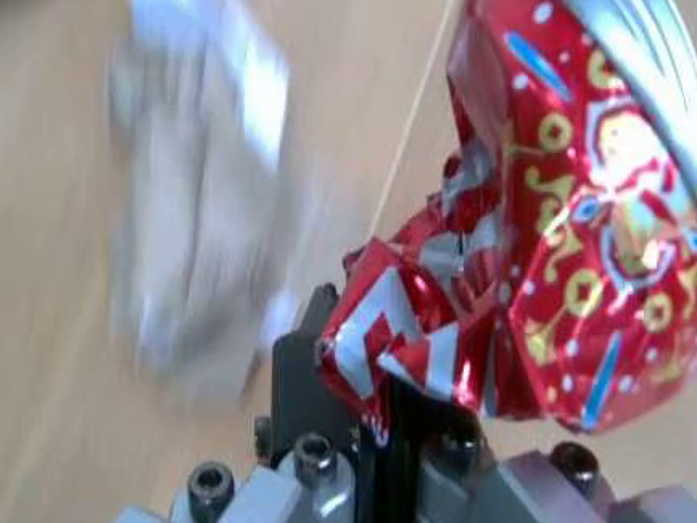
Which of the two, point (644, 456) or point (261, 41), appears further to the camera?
point (261, 41)

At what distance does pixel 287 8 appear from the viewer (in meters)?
0.384

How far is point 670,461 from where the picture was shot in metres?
0.234

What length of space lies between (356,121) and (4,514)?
283 millimetres

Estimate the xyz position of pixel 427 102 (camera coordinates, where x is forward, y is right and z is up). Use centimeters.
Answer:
(32.9, 4.7, 7.2)

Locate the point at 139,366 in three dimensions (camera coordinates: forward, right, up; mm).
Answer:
(302, -128, -48)

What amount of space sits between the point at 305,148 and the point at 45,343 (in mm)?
198

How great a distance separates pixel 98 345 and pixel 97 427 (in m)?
0.041

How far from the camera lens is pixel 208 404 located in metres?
0.285

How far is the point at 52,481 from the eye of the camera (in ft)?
0.939

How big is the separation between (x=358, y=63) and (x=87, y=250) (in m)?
0.208

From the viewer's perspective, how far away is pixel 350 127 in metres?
0.333

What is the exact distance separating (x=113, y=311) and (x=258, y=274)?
101 millimetres

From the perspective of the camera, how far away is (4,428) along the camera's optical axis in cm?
30.6

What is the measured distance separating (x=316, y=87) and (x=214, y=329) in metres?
0.139

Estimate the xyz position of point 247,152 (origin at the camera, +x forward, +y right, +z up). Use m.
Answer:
(0.334, -0.066, 0.053)

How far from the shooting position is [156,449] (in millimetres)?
281

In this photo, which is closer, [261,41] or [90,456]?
[90,456]

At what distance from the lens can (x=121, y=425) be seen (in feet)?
0.954

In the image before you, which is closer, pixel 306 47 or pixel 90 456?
pixel 90 456

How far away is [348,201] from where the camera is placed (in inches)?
12.36
